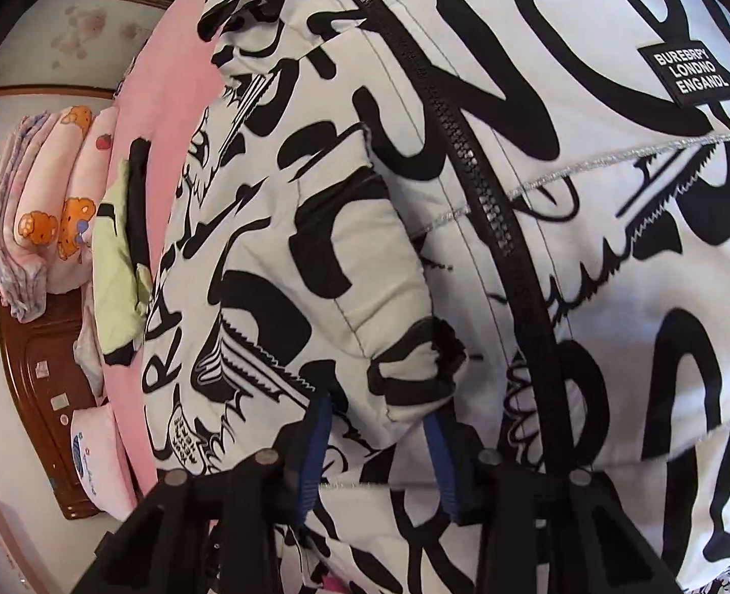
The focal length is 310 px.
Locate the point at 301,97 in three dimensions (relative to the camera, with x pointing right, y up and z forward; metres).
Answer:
(-0.035, 0.108, 0.142)

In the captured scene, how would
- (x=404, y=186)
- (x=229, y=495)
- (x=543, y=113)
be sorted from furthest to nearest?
(x=404, y=186)
(x=543, y=113)
(x=229, y=495)

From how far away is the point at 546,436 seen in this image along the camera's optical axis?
0.090 meters

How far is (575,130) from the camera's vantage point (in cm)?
7.7

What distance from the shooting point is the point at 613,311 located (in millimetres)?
76

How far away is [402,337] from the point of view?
9.8 cm

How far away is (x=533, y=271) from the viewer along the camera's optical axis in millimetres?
91

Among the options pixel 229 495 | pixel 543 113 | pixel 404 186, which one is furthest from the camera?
pixel 404 186

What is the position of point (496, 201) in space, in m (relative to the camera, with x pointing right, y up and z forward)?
(0.044, 0.033, 0.095)

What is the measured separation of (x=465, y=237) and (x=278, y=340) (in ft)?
0.270

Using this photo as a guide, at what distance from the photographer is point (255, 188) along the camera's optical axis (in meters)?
0.157

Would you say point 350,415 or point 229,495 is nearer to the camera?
point 229,495

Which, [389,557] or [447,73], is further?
[389,557]

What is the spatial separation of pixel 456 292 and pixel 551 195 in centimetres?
4.8

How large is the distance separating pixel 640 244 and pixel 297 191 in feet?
0.430

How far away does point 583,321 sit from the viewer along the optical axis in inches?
3.24

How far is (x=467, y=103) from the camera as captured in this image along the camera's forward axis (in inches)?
3.81

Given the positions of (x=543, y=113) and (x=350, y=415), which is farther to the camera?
(x=350, y=415)

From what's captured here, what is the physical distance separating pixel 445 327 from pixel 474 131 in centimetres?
7.2

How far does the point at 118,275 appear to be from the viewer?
0.331 metres

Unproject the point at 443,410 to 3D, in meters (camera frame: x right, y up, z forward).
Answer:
(0.026, -0.038, 0.098)

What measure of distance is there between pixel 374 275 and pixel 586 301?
0.071 m

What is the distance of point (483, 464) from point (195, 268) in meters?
0.208
